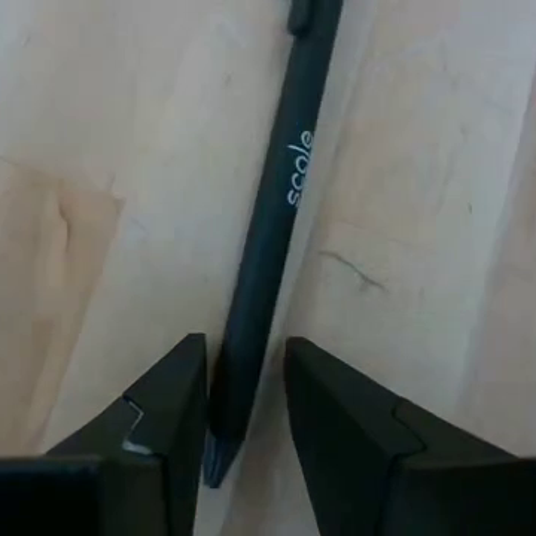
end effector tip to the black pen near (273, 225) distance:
31 mm.
